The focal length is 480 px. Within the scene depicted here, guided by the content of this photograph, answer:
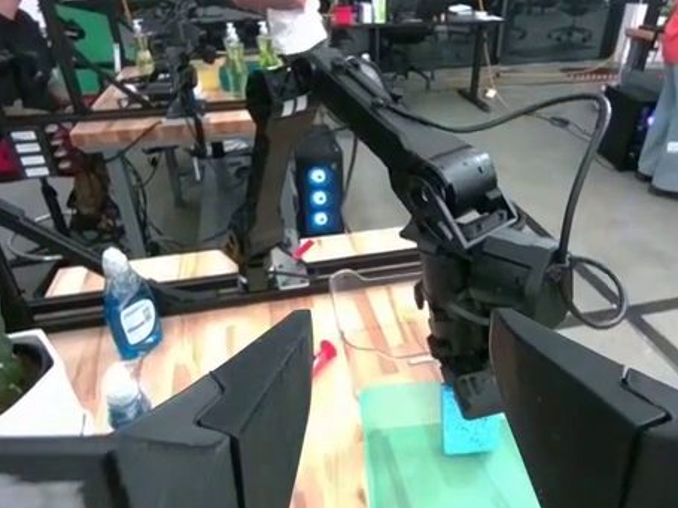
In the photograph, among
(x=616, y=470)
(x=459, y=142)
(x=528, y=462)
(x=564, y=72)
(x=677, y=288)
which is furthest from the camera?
(x=564, y=72)

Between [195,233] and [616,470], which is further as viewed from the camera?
[195,233]

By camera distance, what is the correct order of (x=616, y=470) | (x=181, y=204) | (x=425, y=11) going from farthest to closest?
(x=425, y=11) > (x=181, y=204) > (x=616, y=470)

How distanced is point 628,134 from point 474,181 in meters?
3.392

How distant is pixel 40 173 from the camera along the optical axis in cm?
173.6

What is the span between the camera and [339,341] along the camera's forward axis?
0.729m

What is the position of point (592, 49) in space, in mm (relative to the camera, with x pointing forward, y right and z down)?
(4715, 2566, -2067)

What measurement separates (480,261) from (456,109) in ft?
14.126

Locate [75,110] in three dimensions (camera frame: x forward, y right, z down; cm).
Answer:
(169.6, -89.9, -48.9)

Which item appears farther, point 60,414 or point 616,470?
point 60,414

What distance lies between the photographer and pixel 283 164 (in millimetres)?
641

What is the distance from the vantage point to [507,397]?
0.095m

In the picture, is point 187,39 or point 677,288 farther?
point 677,288

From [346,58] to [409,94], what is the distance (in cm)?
446.2

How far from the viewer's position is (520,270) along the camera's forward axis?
1.168ft

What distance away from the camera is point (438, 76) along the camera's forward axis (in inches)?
194.34

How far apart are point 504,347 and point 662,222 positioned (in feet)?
10.321

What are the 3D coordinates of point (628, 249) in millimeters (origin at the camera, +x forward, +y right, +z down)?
(2446, 1519, -23)

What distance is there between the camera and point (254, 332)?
75.4 cm

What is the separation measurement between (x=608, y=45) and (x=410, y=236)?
5.435 metres

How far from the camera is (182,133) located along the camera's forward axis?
164.2 cm

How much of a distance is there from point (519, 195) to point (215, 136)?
2004 millimetres

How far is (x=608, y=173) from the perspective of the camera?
127.19 inches
